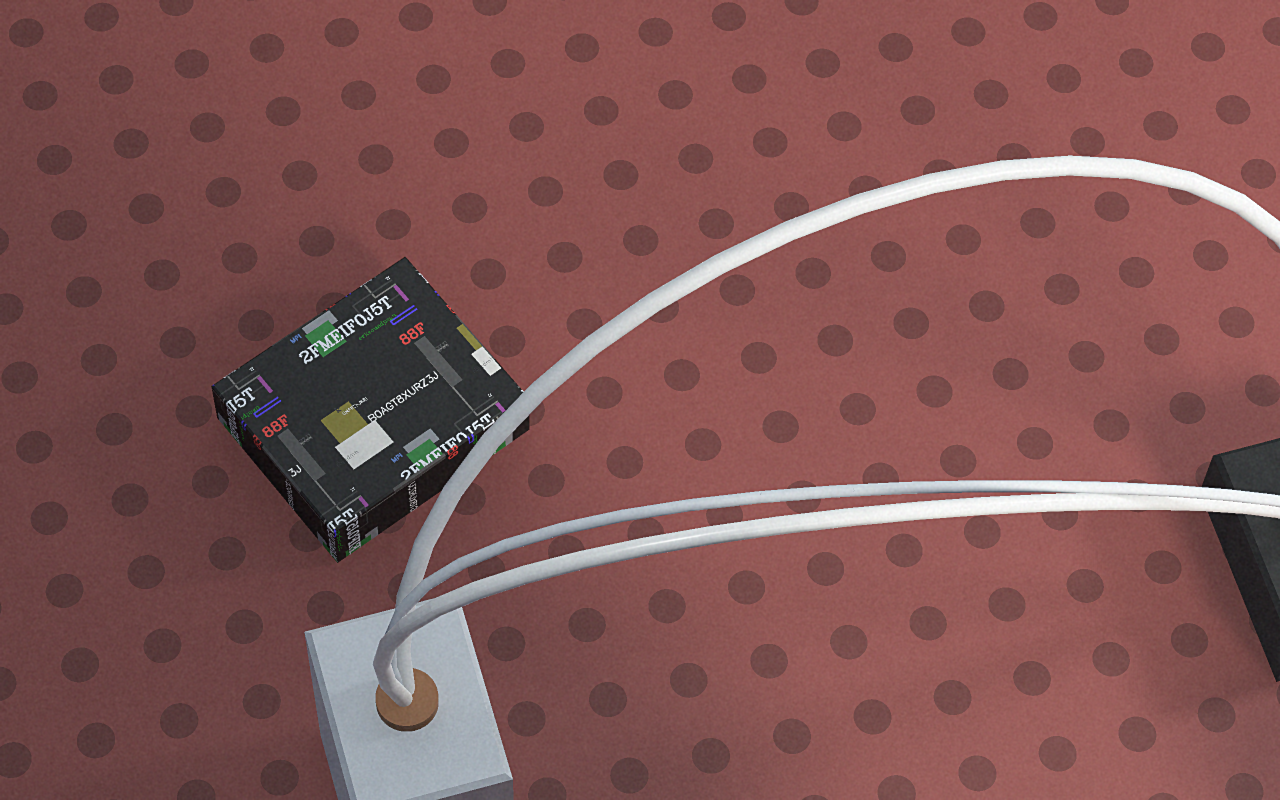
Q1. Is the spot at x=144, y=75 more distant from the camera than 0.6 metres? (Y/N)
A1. Y.

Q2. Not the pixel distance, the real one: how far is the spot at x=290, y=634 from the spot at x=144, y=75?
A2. I'd say 0.25 metres.

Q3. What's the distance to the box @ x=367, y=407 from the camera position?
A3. It's 1.29 metres away.

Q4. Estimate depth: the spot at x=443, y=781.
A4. Estimated at 1.15 metres.

